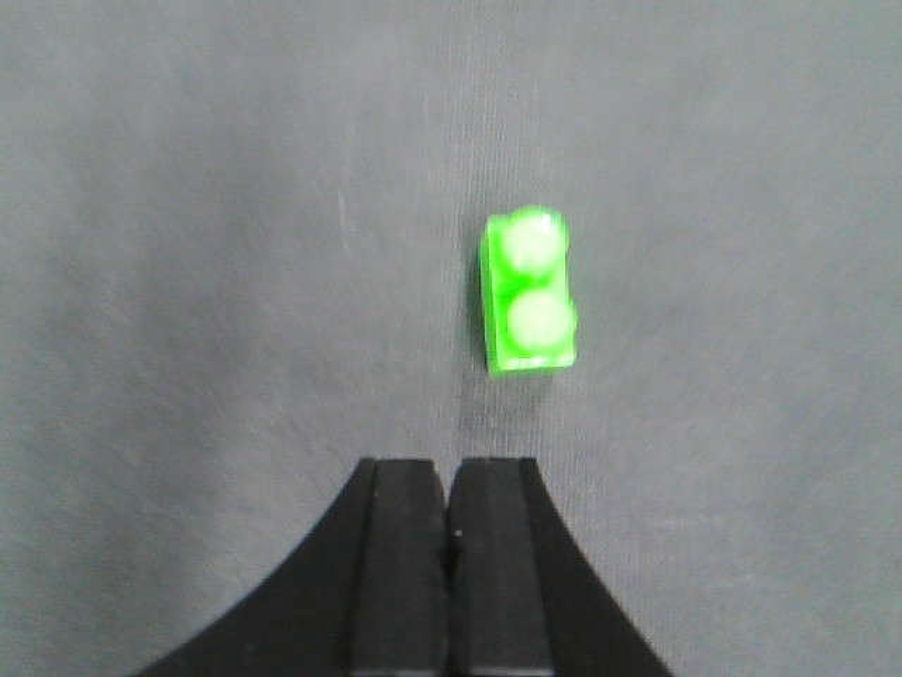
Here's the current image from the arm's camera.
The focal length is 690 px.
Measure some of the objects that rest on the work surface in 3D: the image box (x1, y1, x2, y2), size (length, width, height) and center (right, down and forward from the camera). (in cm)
1. green toy brick: [479, 206, 576, 375], [6.6, 3.3, 5.1], [3.1, -1.8, 29.7] cm

